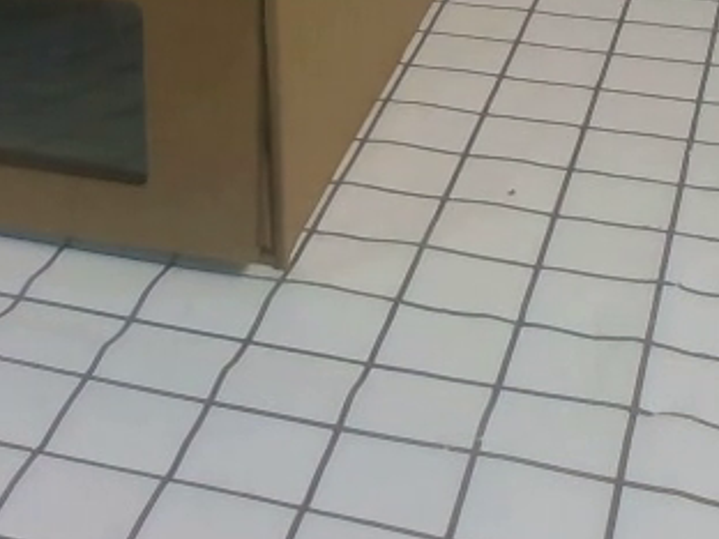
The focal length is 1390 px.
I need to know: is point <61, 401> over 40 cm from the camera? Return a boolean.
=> True
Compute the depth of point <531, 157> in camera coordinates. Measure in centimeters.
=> Depth: 63.0 cm.
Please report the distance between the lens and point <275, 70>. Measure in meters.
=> 0.504 m or so.
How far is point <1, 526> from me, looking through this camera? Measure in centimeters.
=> 44.0 cm from the camera.
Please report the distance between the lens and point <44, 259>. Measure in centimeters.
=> The camera is 56.2 cm from point <44, 259>.
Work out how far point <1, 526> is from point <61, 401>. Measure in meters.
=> 0.061 m or so.
